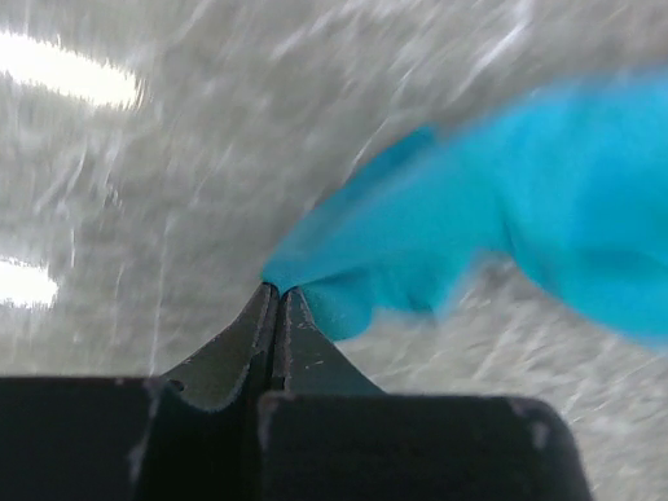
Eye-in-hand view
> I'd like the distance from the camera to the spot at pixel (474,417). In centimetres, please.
3.3 centimetres.
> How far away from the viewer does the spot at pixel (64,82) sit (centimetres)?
24.0 centimetres.
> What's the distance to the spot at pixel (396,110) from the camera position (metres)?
0.319 metres.
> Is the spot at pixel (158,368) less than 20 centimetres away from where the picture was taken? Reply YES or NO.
NO.
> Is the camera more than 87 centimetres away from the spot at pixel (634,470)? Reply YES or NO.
NO.
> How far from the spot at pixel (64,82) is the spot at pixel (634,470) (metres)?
0.570 metres.
